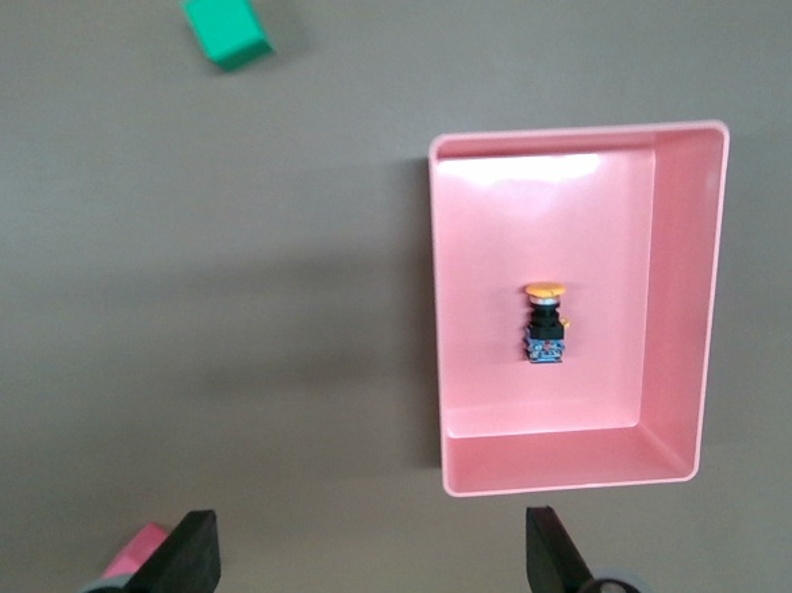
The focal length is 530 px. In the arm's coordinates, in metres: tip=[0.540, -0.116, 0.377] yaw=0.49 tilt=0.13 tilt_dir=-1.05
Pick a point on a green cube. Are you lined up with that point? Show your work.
Green cube: at (229, 27)
Where the gripper would land: (391, 292)
Offset right in the image ≈ -0.132 m
Offset up in the image ≈ 0.237 m
Image right, in the arm's axes = (cos(yaw), sin(yaw)) = (cos(0.49), sin(0.49)) = (0.882, 0.471)
Image up, in the arm's axes = (-sin(yaw), cos(yaw)) = (-0.471, 0.882)
Move = offset right * image right + offset up * image up = -0.132 * (0.882, 0.471) + 0.237 * (-0.471, 0.882) = (-0.228, 0.147) m
Goal = tip + move = (0.540, -0.116) + (-0.228, 0.147) = (0.312, 0.031) m
Length of the move = sqrt((-0.228)^2 + 0.147^2) = 0.271 m
Lined up (within 0.02 m)? 0.271 >= 0.02, so no
